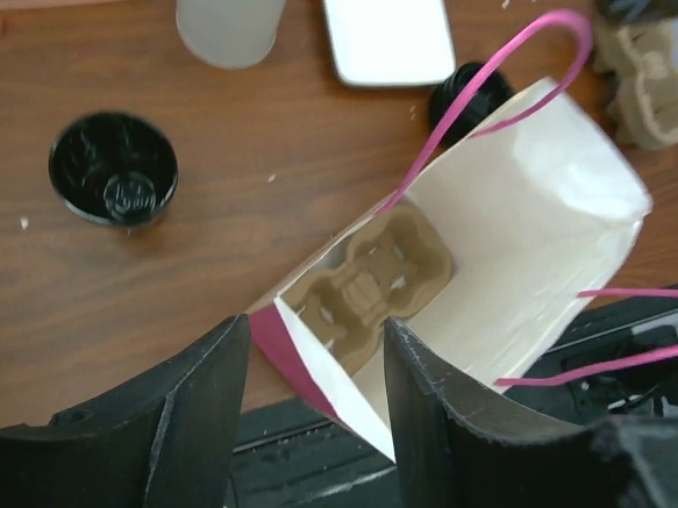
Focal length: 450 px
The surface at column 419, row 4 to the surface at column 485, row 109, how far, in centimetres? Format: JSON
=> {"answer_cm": 15.1}
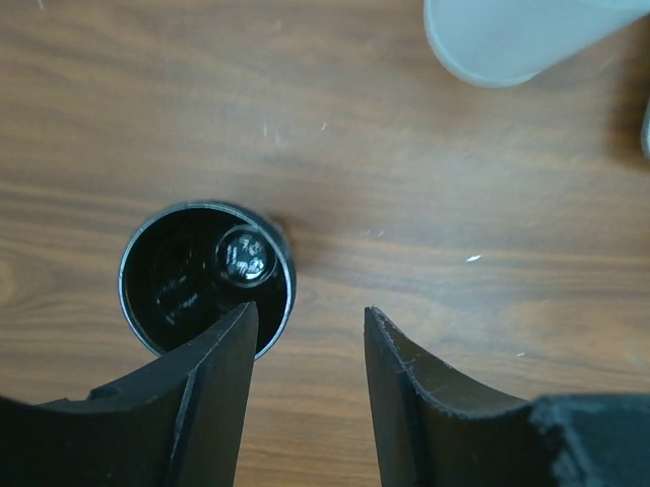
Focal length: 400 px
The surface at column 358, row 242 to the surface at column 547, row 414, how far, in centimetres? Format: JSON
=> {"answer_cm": 27.1}
